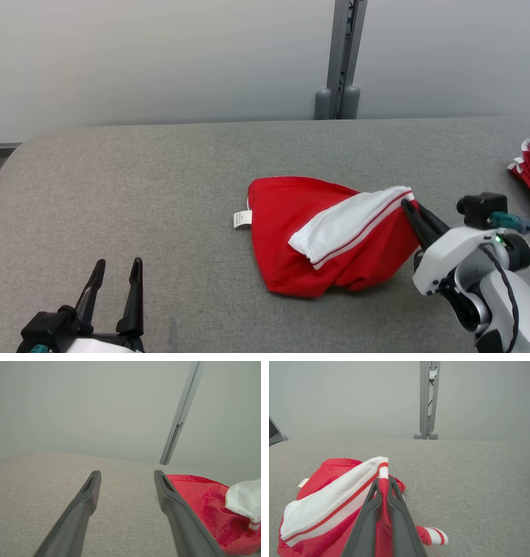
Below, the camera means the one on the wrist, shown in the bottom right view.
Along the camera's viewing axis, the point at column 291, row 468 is 33 cm out.
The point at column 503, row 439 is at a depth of 64 cm.
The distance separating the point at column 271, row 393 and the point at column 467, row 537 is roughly 108 cm.
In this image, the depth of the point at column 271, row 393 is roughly 69 cm.
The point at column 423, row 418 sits 64 cm from the camera.
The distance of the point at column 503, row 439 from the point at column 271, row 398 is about 124 cm.
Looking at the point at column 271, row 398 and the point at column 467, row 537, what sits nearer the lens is the point at column 467, row 537.
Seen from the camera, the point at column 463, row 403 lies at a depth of 58 cm.
